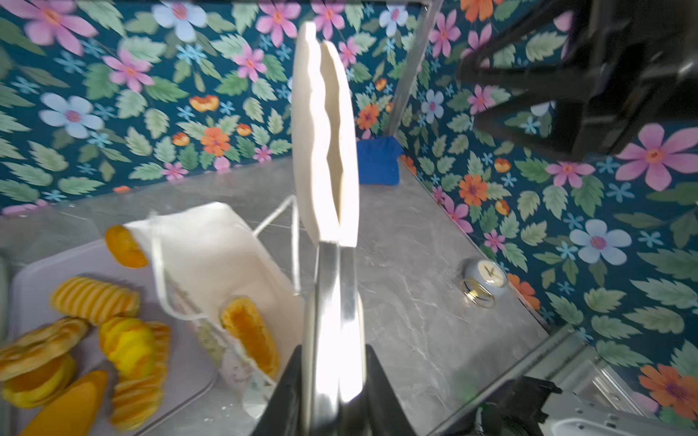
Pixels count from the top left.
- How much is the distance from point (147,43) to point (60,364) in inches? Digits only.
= 21.2
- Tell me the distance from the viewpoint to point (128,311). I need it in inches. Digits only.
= 17.1
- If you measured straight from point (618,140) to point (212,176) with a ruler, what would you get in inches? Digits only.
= 29.7
